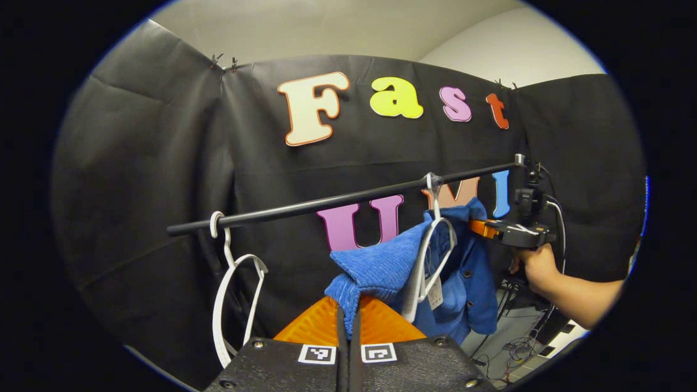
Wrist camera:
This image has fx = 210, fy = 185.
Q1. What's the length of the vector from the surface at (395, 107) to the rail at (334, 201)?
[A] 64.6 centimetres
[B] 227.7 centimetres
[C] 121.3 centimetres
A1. [A] 64.6 centimetres

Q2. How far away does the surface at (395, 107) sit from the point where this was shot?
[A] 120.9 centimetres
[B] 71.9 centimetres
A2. [B] 71.9 centimetres

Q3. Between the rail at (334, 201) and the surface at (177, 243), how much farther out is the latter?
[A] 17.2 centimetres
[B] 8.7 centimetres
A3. [B] 8.7 centimetres

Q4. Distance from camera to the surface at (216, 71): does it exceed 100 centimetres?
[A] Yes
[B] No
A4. [B] No

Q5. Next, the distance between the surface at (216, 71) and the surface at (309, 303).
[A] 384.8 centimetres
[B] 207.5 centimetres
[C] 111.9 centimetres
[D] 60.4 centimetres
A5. [C] 111.9 centimetres

